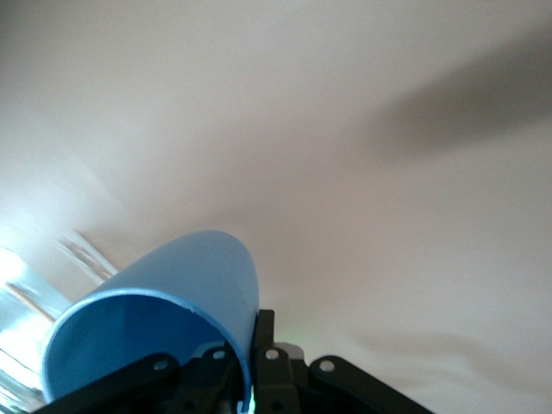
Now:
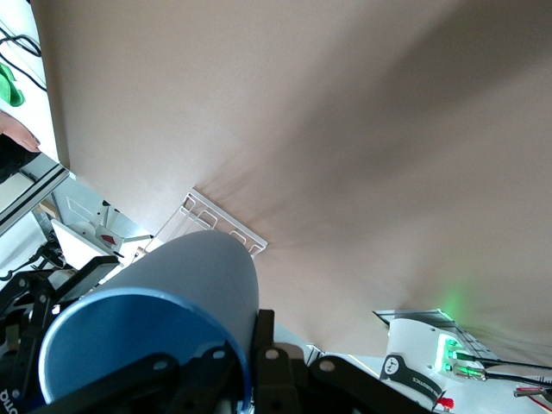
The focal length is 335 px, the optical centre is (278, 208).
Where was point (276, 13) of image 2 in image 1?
[167, 152]
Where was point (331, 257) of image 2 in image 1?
hidden
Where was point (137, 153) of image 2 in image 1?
[29, 193]
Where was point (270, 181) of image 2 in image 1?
[149, 247]
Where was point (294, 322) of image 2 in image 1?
hidden
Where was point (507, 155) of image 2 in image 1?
[299, 273]
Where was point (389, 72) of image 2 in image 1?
[234, 209]
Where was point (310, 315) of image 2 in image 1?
hidden
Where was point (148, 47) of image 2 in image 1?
[64, 130]
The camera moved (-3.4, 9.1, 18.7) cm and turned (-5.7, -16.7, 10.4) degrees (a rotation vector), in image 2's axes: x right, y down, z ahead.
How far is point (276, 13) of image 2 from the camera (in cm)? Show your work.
In image 1: (167, 152)
Lens distortion: small
With the camera's turn undone = (167, 152) rotated by (5.7, 16.7, -10.4) degrees = (256, 133)
Disparity in y = 133 - 13 = 120 px
Pixels from centre = 133 - 208 = -75 px
Depth = (focal length * move down - pixels from centre * move ahead) / disparity = (335 * 9.1 - (-75) * 18.7) / 120 = (3048.5 - (-1402.5)) / 120 = 4451 / 120 = 37.1 cm
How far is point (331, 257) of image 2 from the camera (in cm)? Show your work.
In image 1: hidden, so can't triangulate
Estimated depth: about 71.7 cm
